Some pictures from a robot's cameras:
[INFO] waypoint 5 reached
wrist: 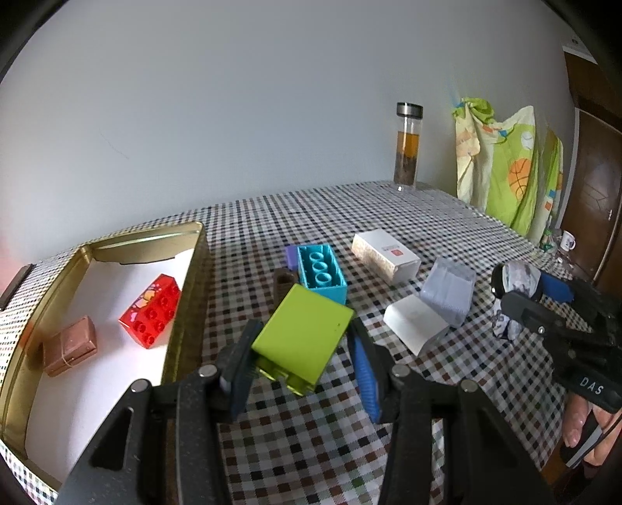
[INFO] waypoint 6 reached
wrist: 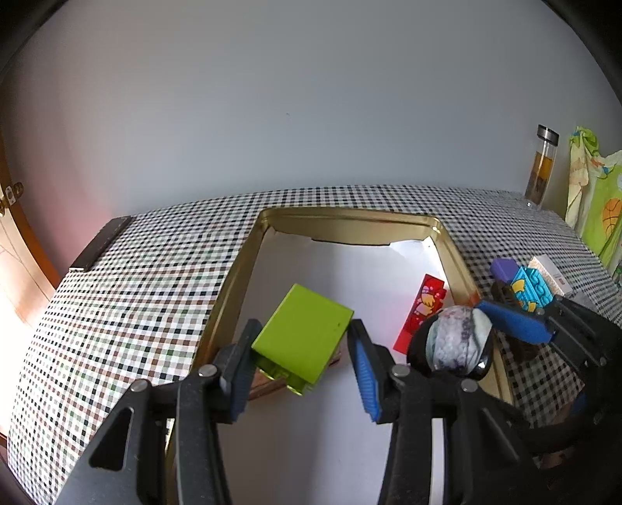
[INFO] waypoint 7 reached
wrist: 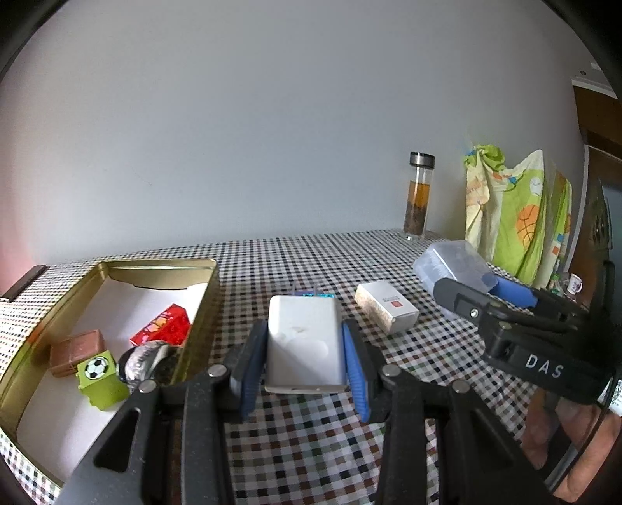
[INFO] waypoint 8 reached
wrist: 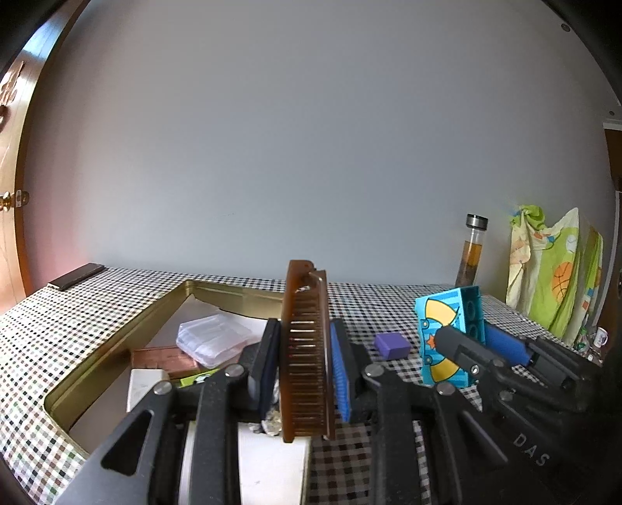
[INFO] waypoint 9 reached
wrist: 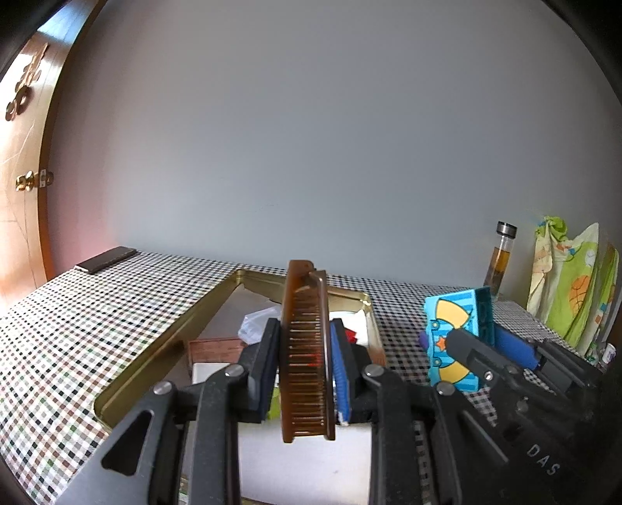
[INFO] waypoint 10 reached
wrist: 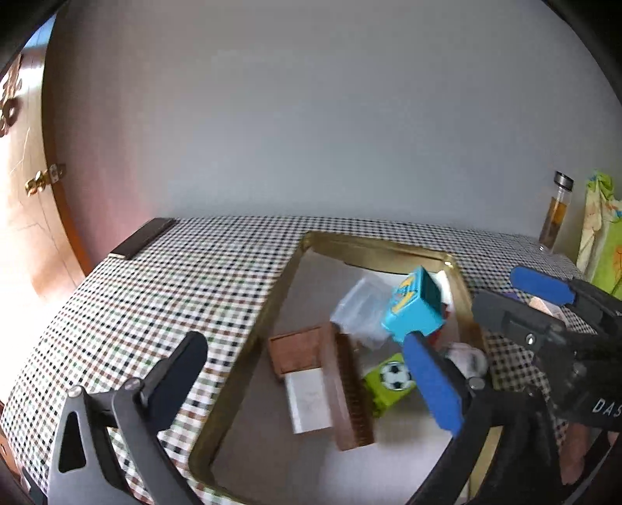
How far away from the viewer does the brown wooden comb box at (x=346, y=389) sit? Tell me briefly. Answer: I'd estimate 12.8 cm.
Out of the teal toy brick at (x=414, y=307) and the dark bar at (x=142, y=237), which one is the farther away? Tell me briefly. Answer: The dark bar is farther.
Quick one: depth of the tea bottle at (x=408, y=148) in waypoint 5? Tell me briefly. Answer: Depth: 43.5 cm.
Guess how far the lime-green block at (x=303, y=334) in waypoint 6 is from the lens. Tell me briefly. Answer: About 9.4 cm.
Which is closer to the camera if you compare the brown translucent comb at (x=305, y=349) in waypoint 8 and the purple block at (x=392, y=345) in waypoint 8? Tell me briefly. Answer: The nearer one is the brown translucent comb.
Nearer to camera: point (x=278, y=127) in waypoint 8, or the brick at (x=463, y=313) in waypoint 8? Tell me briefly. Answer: The brick at (x=463, y=313) in waypoint 8 is closer to the camera.
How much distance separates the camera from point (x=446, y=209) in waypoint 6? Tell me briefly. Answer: That's 32.4 cm.
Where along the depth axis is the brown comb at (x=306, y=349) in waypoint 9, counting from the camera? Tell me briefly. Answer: 11.0 cm.
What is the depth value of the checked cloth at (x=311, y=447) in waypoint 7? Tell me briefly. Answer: It's about 12.3 cm away.
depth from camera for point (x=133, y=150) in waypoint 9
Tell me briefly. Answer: I'd estimate 40.2 cm.
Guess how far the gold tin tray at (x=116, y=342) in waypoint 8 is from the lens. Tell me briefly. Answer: Looks like 15.9 cm.
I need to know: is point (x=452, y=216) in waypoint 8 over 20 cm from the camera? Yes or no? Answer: Yes
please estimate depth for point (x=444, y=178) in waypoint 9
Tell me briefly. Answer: That's 44.5 cm.
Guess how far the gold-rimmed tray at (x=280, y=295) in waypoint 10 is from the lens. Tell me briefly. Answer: 22.1 cm from the camera.
